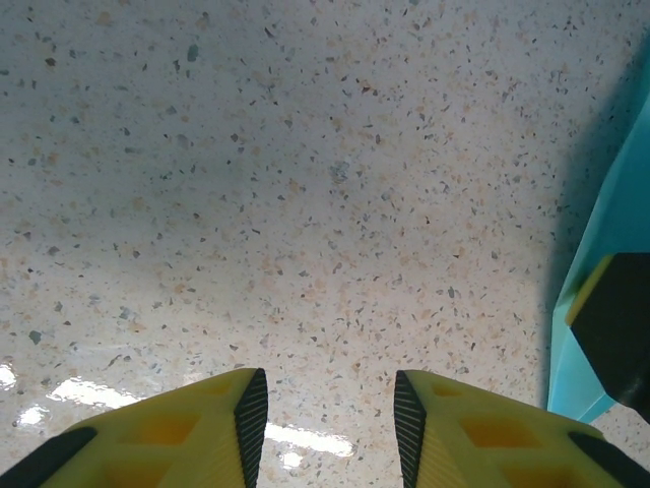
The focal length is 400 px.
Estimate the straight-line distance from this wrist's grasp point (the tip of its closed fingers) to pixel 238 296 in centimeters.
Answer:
6.3

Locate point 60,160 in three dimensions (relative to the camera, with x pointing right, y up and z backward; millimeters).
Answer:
(-83, 26, -122)

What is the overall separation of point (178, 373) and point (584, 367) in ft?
0.594

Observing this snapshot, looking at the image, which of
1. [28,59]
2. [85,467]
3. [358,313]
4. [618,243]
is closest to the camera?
[85,467]

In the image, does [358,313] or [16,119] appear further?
[358,313]

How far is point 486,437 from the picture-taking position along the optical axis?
0.227 ft

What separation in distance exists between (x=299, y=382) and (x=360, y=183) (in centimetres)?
8.2

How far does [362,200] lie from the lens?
0.154 metres

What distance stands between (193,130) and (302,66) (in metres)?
0.045

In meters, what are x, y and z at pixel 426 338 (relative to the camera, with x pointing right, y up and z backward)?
(0.044, -0.041, -0.172)

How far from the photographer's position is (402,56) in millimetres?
151

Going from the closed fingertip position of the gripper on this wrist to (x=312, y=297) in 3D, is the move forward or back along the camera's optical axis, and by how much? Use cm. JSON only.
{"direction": "forward", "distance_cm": 6.1}

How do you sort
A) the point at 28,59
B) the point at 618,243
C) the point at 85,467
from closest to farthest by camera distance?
1. the point at 85,467
2. the point at 28,59
3. the point at 618,243

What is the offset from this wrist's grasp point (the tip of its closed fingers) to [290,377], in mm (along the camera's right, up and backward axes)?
(-15, -19, -63)

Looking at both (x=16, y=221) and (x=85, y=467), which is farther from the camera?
(x=16, y=221)

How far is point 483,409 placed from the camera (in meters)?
0.070

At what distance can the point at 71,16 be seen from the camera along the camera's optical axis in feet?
0.387

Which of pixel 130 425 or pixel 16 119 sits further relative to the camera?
pixel 16 119

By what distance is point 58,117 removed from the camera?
12.1 cm

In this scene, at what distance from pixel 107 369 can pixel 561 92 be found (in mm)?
216

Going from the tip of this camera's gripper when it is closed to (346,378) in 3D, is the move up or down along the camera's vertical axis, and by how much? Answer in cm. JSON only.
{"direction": "down", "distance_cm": 2.2}

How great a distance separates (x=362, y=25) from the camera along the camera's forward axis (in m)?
0.144

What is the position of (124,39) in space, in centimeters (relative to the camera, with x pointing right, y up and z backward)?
(-6.3, 6.4, -12.3)

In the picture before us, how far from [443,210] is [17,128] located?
5.96 inches

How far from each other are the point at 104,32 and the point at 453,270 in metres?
0.155

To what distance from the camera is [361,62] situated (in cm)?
14.6

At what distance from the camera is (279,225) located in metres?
0.146
